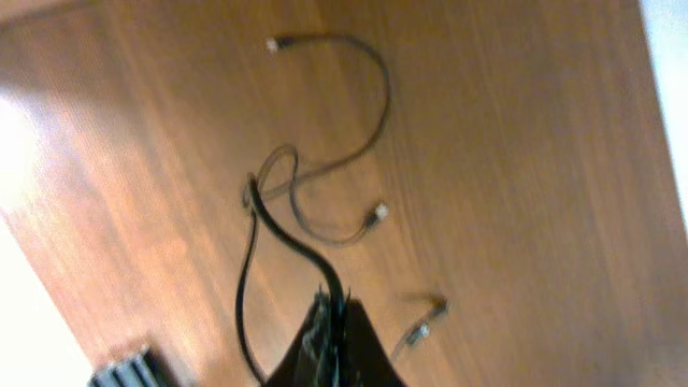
The range from the camera to the spot at pixel 464,187 is 44.3 cm.
The depth of the spot at pixel 640,215 is 50.8 cm.
Along the optical axis, the spot at pixel 486,185 lies beyond the spot at pixel 167,252 by 7.0 cm.
From the viewpoint of this photo, the spot at pixel 155,332 is 38.6 cm away.
The distance of the spot at pixel 464,187 from the spot at pixel 486,185 is about 3.1 cm.
Judging by eye, the spot at pixel 321,106 is 39.4 cm from the camera.
Taking depth into account, the spot at pixel 321,106 and the spot at pixel 73,297 are 33.4 cm apart.
The spot at pixel 73,297 is at a depth of 36.4 cm.
